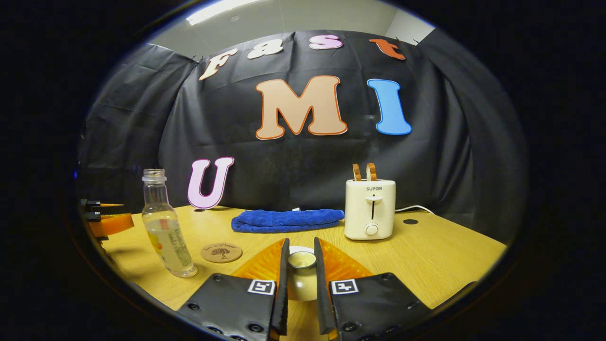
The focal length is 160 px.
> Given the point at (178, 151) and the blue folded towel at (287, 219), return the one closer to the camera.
The blue folded towel at (287, 219).
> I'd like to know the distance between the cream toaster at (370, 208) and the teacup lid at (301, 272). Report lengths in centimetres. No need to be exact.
28 centimetres.
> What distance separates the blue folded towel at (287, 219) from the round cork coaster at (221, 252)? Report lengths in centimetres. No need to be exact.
24 centimetres.
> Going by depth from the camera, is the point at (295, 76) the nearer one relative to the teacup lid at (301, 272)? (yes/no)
No.
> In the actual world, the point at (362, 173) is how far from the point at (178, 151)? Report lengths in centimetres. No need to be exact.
105 centimetres.
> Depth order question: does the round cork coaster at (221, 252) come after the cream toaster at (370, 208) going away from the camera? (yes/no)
No.
